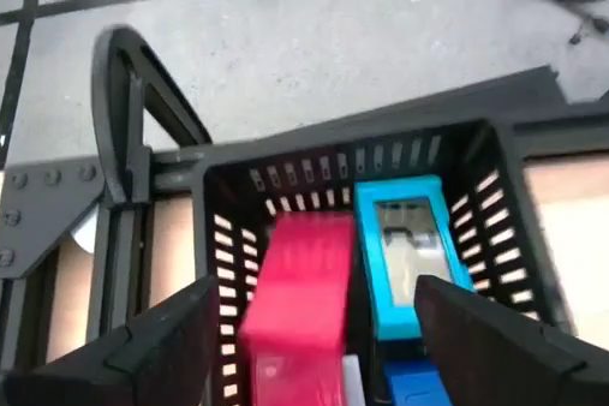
[request] Someone named the side of the red block at column 300, row 305 that the light blue block at column 402, row 245 is on and got it right. Which side did they name, left or right?
[reply] Right.
[request] Suppose the image were accidentally flipped horizontally. Would the red block at column 300, row 305 then show up to the left or right of the light blue block at column 402, row 245?
[reply] Right.
